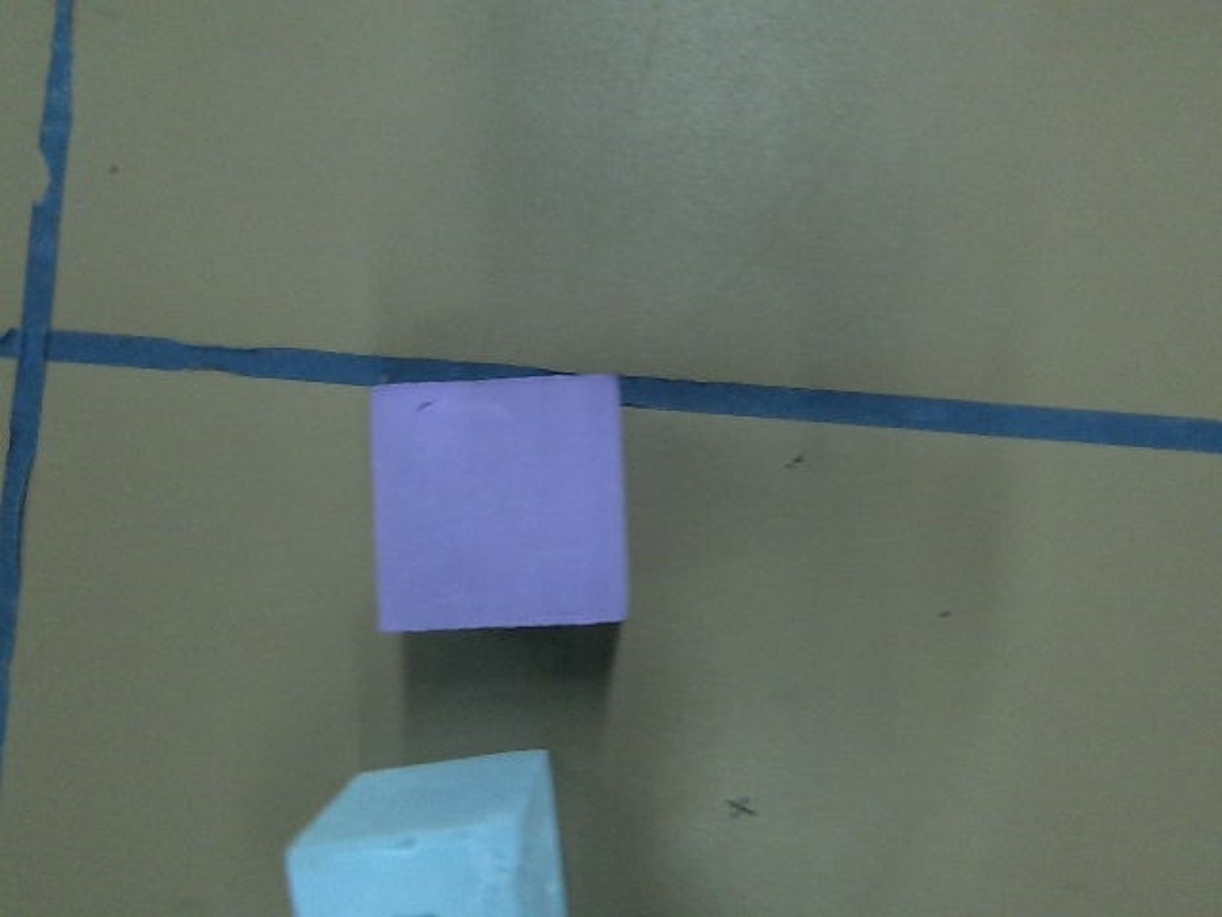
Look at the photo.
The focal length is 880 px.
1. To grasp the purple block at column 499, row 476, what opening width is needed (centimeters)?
approx. 6.1 cm
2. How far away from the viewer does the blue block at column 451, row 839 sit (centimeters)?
approx. 20.4 cm
